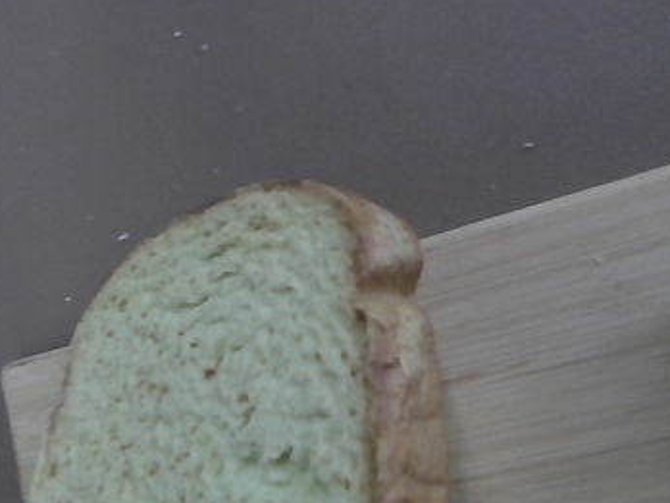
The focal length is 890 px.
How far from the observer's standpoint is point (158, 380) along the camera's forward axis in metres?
0.188

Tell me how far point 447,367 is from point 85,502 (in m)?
0.099

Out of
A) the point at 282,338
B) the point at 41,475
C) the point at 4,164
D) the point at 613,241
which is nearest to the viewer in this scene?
the point at 282,338

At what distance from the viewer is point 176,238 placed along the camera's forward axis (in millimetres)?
197

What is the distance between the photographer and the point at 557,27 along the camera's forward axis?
10.08 inches

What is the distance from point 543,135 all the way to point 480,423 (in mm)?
82

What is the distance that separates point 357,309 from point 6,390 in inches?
6.15

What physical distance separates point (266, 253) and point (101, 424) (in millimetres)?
53

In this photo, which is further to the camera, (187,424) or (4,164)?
(4,164)

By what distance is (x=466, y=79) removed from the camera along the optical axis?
26.2 centimetres

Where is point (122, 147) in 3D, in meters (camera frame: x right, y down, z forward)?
(-0.071, -0.035, 0.296)

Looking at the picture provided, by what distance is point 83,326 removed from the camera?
20.3 centimetres

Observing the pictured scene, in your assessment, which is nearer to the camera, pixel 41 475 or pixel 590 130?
pixel 41 475

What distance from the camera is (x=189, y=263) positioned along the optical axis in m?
0.193

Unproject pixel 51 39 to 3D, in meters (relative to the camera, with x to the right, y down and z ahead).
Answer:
(-0.100, -0.075, 0.310)

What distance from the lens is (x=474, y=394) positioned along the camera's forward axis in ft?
0.769

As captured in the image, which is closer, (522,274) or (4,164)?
(522,274)

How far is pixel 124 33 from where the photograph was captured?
0.301 metres

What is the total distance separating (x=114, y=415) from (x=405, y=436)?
67 mm

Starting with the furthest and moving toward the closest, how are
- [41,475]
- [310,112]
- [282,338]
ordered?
[310,112], [41,475], [282,338]

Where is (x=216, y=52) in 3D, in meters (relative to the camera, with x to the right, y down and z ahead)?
(-0.039, -0.065, 0.289)

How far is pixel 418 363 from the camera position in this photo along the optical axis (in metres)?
0.169

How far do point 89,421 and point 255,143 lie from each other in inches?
4.56
